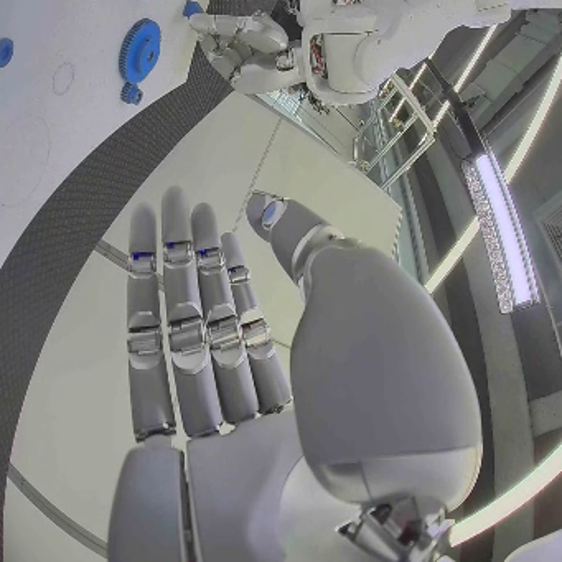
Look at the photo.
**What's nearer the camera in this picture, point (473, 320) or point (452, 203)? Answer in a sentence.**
Point (473, 320) is nearer the lens.

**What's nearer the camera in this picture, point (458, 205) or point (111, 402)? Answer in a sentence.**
Point (111, 402) is nearer the lens.

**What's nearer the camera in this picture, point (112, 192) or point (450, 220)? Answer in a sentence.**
Point (112, 192) is nearer the lens.

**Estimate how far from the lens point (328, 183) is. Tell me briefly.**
About 1.31 meters from the camera.

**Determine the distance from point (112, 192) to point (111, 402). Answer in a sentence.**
My estimate is 1.08 meters.

